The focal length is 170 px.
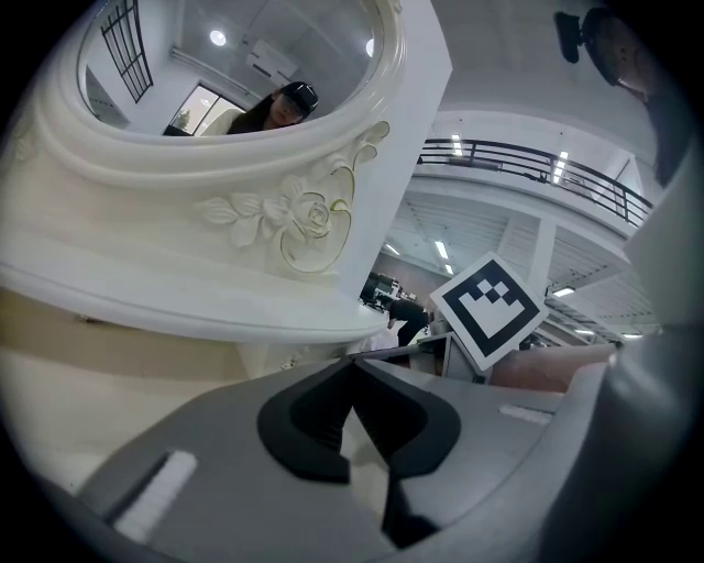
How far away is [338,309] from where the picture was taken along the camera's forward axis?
0.690 feet

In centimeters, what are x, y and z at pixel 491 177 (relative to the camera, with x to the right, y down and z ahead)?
(192.7, -141.7, 167.6)

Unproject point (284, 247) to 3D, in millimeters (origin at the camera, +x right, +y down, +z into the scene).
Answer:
(-92, -43, 215)

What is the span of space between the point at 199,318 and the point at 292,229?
0.532 ft

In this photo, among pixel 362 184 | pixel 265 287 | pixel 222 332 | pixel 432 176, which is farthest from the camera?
pixel 432 176

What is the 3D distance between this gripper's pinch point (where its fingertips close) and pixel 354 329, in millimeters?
58

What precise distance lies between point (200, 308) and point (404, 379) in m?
0.123

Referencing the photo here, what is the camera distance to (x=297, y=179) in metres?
0.193

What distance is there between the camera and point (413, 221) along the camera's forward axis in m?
3.795

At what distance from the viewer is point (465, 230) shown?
3030mm

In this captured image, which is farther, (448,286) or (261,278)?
(261,278)

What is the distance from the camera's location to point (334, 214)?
10.18 inches

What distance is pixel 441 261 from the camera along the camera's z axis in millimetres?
4392

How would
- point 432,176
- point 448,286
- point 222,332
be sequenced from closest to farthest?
point 222,332, point 448,286, point 432,176

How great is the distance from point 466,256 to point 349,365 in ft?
15.444

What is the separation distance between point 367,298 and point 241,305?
526.3cm

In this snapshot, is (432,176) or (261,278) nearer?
(261,278)

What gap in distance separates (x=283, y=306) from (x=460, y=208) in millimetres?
3179

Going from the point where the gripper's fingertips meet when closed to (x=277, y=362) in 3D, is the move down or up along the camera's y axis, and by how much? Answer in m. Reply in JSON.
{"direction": "down", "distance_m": 0.026}

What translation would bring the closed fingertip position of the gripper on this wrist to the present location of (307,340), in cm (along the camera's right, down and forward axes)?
(-4.3, -0.5, 1.4)

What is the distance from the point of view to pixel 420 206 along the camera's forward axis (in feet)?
10.410

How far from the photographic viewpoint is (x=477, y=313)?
0.313ft

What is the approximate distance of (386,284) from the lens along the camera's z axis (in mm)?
5431

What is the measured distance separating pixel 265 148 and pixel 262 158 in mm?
12

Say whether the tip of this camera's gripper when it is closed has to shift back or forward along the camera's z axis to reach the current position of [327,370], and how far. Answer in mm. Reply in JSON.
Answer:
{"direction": "back", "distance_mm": 23}

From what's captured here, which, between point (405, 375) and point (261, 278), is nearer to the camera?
point (405, 375)

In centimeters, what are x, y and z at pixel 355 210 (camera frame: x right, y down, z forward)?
(0.8, -13.6, 31.1)
